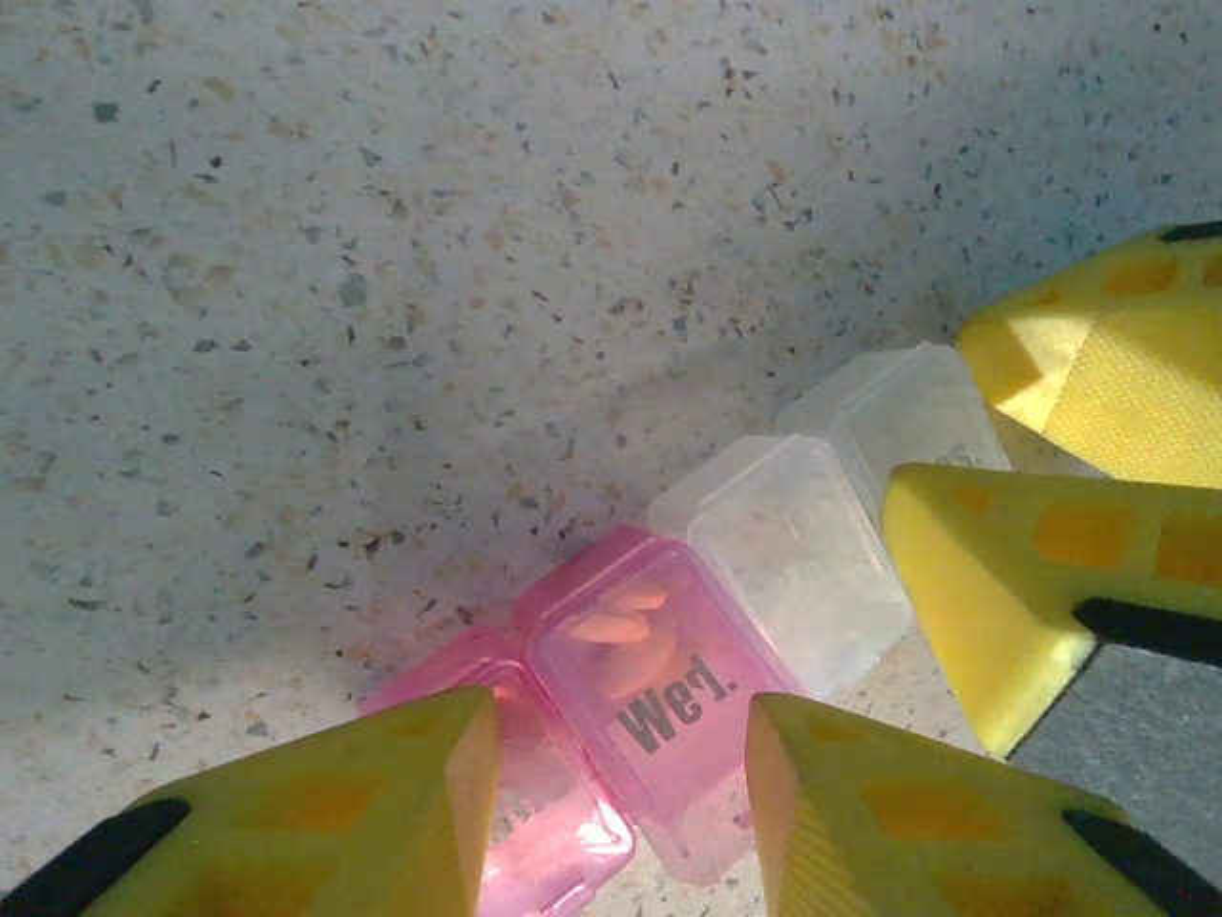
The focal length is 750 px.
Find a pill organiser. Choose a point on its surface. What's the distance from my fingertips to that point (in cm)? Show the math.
Where the fingertips would meet: pixel (621, 730), depth ≈ 9.3 cm
Pill organiser: pixel (646, 654), depth ≈ 10.8 cm
Forward = object depth − fingertip depth = 10.8 − 9.3 = 1.5 cm
Right of the fingertips ≈ 0.4 cm
Down from the fingertips ≈ -0.6 cm
Straight-line distance = √(forward² + right² + down²) = √(1.5² + 0.4² + (-0.6)²) = 1.7 cm
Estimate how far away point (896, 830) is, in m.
0.07
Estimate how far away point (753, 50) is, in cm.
13.1
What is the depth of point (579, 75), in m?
0.12
